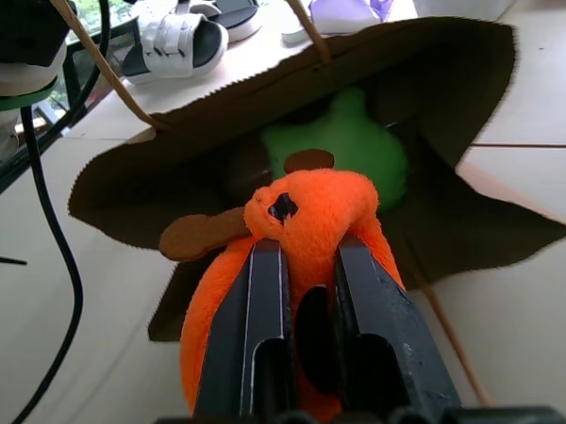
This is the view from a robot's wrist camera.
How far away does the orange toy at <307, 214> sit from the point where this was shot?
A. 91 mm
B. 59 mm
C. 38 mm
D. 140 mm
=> A.
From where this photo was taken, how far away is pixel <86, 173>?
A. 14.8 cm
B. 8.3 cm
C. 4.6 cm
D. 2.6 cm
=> A.
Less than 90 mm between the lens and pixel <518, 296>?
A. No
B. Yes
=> A.
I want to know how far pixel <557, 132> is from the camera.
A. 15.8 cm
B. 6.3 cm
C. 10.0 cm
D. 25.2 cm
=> D.
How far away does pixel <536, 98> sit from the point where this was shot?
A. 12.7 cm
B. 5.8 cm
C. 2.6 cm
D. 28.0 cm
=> D.
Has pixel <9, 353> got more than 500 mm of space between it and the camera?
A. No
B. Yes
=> A.
